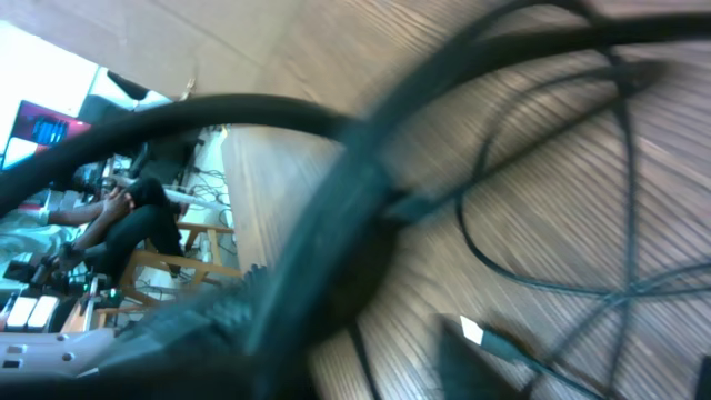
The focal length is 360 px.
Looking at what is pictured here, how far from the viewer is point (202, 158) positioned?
3685 millimetres

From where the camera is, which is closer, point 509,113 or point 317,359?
point 509,113

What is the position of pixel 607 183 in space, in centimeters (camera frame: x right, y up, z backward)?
(16.0, 0.9, -22.4)

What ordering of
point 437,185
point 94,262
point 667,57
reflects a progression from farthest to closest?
point 94,262
point 437,185
point 667,57

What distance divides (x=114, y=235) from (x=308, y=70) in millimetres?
1573

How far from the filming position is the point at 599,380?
7.77 inches

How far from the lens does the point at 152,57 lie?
0.648 meters

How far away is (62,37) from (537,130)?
2.356 feet

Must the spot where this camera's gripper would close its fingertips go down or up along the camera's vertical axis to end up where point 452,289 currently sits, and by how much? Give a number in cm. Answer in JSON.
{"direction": "down", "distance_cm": 3.6}

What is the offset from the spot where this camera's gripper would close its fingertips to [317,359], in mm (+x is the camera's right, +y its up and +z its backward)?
(-36, -129, -271)

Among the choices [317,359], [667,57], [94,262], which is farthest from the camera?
[94,262]

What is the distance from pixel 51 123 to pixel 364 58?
2622 mm

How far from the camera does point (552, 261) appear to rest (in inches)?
9.18

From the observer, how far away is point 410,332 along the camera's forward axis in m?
0.295

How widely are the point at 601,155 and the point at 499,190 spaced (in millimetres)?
70

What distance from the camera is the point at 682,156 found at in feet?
0.659

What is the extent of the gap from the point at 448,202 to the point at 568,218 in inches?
3.72

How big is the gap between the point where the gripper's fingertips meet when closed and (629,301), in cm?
18.7

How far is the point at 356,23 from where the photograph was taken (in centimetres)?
51.8

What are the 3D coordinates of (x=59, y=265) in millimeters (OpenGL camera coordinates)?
(-1247, -284, -1517)

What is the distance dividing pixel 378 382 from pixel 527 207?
0.187 m

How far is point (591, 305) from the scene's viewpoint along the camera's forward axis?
0.210 m

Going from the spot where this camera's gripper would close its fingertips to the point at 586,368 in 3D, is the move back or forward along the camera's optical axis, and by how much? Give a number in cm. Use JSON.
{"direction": "forward", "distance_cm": 10.8}

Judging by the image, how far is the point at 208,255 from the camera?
7.416 ft

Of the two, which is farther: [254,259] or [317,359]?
[254,259]

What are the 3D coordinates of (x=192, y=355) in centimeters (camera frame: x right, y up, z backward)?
(-13.9, -13.7, -31.2)

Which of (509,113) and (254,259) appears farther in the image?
(254,259)
